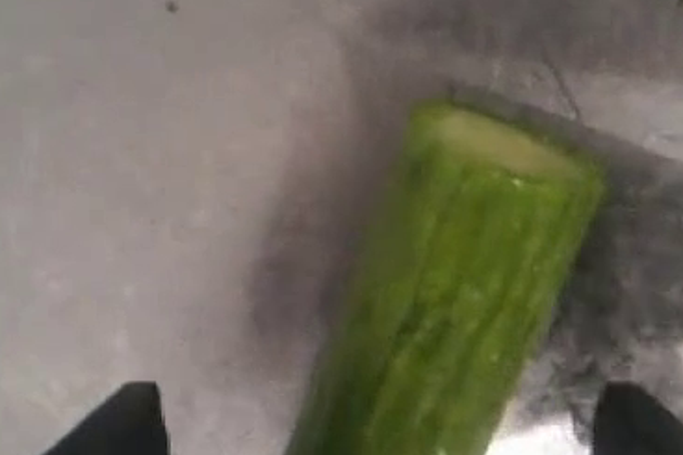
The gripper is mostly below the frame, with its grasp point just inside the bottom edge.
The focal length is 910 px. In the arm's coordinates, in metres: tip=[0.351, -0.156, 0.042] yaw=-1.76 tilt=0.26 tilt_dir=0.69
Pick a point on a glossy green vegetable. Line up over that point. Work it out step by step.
Glossy green vegetable: pixel (420, 396)
Spot straight below the gripper: (382, 449)
Gap right in the image ≈ 0.006 m
Gap up in the image ≈ 0.010 m
Image right, in the arm's axes = (cos(yaw), sin(yaw)) = (cos(-1.76), sin(-1.76)) = (-0.188, -0.982)
Image up, in the arm's axes = (-sin(yaw), cos(yaw)) = (0.982, -0.188)
Move = gap right · image right + gap up · image up = 0.006 · (-0.188, -0.982) + 0.010 · (0.982, -0.188) = (0.009, -0.008) m
New position = tip + move = (0.351, -0.156) + (0.009, -0.008) = (0.360, -0.164) m
Length of the move = √(0.009² + (-0.008)²) = 0.012 m
Lined up to begin with (within 0.02 m)? 0.012 < 0.02, so yes
